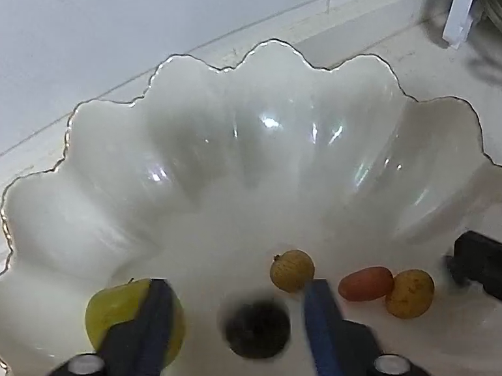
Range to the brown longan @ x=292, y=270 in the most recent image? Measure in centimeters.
20.4
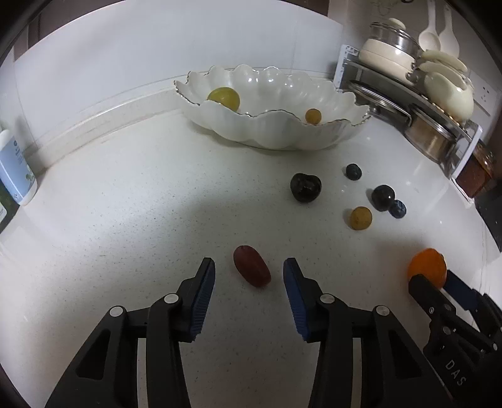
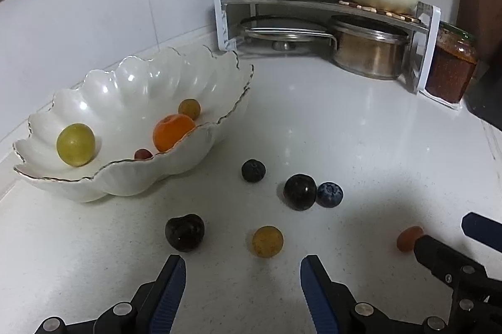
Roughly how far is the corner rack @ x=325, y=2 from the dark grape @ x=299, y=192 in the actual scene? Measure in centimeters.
36.4
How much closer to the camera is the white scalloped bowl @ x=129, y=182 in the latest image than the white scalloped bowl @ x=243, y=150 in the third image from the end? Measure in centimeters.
7.4
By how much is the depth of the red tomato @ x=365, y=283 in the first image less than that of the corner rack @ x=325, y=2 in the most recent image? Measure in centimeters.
13.2
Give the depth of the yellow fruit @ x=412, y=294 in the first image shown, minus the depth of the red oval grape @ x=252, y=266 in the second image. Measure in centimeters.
6.5
